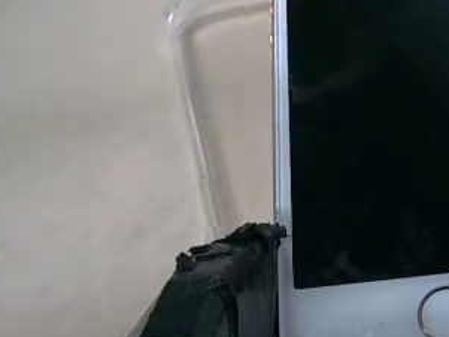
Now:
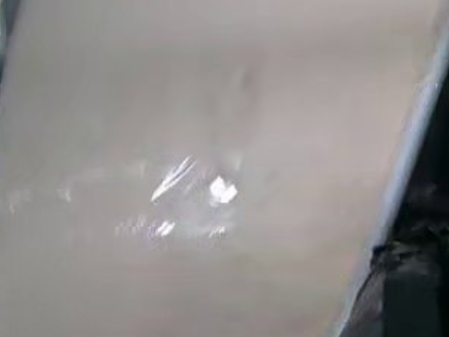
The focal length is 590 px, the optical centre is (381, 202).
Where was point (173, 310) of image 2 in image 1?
out of view
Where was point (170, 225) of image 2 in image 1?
out of view
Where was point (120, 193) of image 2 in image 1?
out of view
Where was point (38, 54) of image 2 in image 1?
out of view
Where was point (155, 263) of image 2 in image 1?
out of view
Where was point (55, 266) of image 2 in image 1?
out of view
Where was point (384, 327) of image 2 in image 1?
on the gripper
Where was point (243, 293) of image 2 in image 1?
out of view
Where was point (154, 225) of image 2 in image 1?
out of view
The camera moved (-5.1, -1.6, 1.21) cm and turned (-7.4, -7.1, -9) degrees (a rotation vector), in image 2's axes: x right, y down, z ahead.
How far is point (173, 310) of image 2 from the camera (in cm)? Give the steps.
Match in image 1: out of view, so can't triangulate
Depth by eye ≈ 13.4 cm
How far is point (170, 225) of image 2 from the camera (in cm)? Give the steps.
Match in image 1: out of view, so can't triangulate
Depth by eye ≈ 14.2 cm
